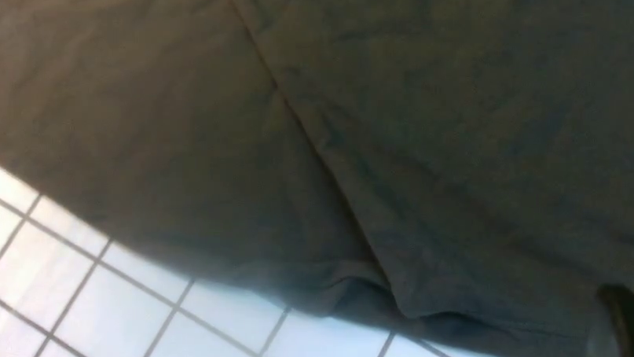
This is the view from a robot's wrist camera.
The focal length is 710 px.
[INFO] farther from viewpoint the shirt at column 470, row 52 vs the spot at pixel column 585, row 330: The shirt at column 470, row 52
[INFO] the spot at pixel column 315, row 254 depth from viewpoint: 34 cm
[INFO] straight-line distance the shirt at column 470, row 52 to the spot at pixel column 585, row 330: 14 cm
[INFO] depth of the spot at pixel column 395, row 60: 36 cm
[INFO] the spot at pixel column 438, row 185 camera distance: 34 cm
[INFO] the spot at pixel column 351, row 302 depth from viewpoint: 33 cm
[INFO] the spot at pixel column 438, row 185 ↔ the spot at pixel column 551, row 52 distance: 9 cm
